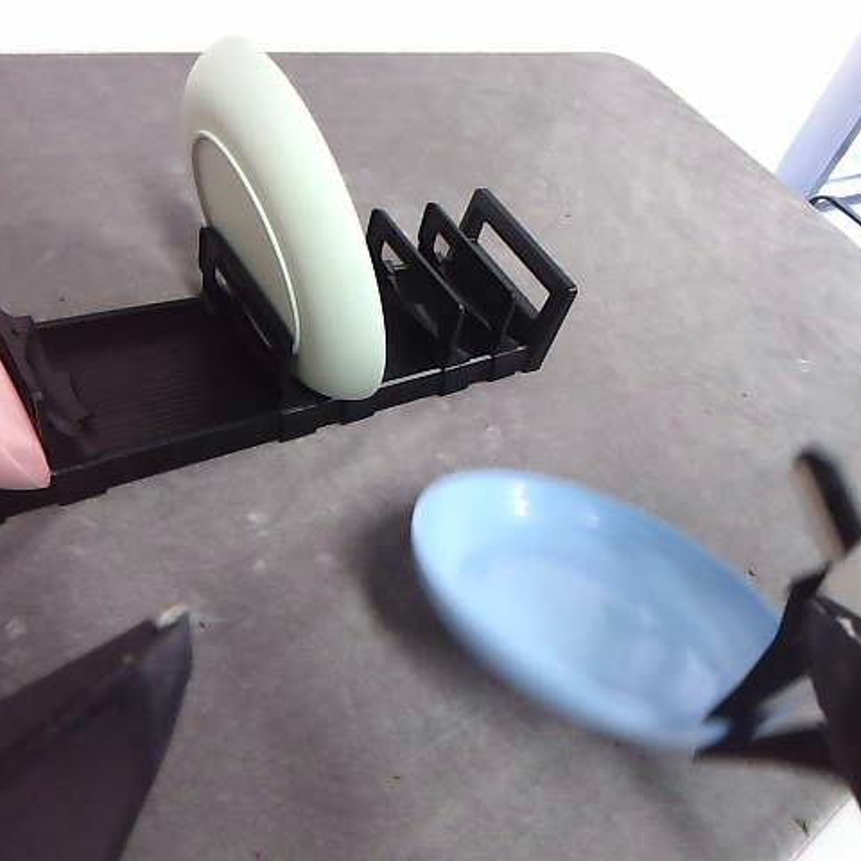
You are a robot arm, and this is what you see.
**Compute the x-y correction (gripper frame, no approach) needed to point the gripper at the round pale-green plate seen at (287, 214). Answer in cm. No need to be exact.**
Left 10 centimetres, up 3 centimetres.

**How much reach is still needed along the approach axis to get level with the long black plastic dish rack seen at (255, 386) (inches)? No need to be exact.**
Around 15 inches.

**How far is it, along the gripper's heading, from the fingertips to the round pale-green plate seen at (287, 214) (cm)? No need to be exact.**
Around 28 centimetres.

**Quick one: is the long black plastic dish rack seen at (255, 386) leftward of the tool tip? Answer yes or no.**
Yes.

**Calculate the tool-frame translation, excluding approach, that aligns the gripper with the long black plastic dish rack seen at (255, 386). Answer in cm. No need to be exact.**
Left 15 centimetres, down 8 centimetres.

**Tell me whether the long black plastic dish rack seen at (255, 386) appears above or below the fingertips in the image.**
Above.

